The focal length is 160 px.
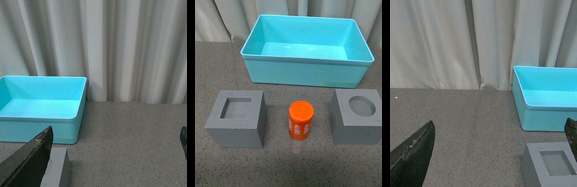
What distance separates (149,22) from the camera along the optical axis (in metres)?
0.504

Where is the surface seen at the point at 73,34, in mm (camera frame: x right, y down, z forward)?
(-66, -198, 529)

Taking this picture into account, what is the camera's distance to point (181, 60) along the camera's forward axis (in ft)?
1.770

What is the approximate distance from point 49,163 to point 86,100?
1.190 feet

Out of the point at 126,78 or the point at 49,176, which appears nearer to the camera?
the point at 49,176

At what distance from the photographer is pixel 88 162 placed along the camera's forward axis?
37.7cm

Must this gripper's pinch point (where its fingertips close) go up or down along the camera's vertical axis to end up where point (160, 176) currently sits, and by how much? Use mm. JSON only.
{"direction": "down", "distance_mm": 165}

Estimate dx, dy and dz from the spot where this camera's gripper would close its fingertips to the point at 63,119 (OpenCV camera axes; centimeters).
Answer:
(-8.3, 3.9, 27.2)

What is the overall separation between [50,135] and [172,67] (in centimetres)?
57.8

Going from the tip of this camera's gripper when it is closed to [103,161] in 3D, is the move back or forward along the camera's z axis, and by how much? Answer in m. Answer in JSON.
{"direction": "forward", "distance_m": 0.280}

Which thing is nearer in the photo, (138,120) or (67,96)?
(138,120)

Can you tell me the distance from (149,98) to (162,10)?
1.045 ft

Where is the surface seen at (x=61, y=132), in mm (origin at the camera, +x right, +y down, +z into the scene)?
(-82, 101, 402)

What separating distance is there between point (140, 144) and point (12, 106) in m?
0.474

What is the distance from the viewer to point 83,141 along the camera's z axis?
439 millimetres

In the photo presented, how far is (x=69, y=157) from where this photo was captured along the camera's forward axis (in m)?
0.393

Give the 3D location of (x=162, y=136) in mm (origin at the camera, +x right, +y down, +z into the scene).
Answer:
(204, 128, 446)

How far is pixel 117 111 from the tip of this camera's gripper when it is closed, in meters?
0.466

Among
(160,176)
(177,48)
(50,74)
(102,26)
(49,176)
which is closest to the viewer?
(49,176)

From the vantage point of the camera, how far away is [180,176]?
1.114ft

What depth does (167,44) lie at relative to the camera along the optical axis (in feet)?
1.631

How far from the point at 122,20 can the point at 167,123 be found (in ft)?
1.197

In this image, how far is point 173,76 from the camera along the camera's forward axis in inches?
22.82

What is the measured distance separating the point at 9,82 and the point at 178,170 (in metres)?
0.619

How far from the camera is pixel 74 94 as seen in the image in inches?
23.92

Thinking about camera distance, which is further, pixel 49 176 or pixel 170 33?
pixel 170 33

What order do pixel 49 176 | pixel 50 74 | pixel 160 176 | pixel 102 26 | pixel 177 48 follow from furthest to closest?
pixel 50 74
pixel 177 48
pixel 102 26
pixel 160 176
pixel 49 176
